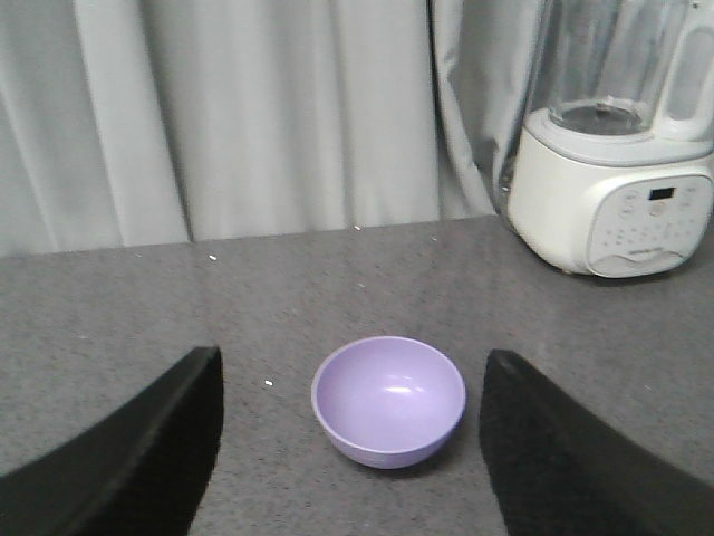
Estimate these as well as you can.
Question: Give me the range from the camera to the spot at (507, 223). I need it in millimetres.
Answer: 819 millimetres

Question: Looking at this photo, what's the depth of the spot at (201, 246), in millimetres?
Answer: 801 millimetres

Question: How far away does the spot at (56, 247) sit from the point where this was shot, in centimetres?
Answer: 80.0 centimetres

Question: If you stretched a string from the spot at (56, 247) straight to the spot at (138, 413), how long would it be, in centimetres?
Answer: 81.9 centimetres

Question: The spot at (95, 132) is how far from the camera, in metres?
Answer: 0.731 metres

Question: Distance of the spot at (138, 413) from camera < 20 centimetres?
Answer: yes

